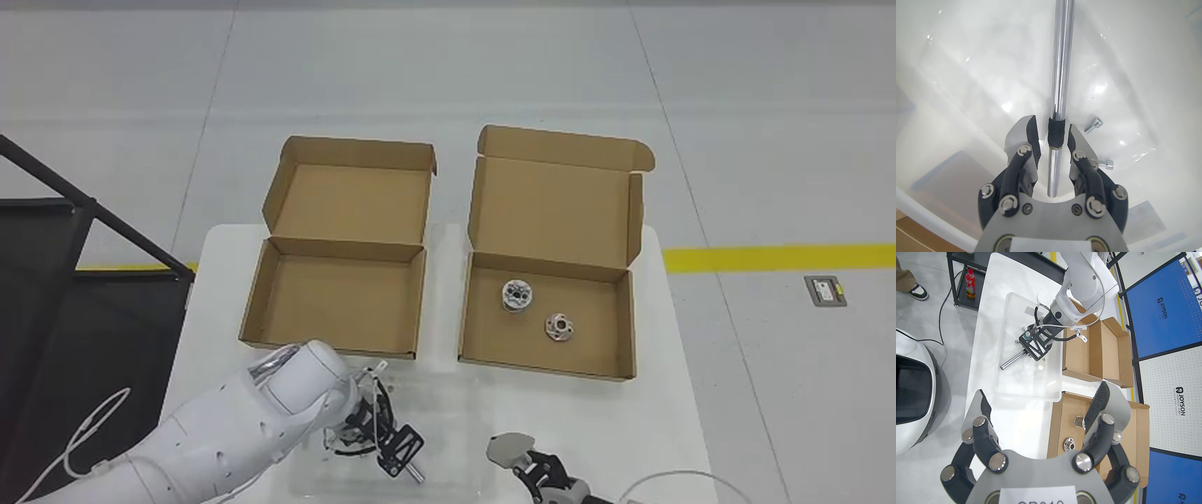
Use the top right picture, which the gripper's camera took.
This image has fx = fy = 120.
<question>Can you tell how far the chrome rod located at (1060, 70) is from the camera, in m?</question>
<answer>0.111 meters</answer>
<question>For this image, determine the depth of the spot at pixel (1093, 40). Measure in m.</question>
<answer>0.101 meters</answer>
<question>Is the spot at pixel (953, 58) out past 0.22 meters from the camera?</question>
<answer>no</answer>
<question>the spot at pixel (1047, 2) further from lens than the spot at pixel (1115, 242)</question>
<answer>yes</answer>
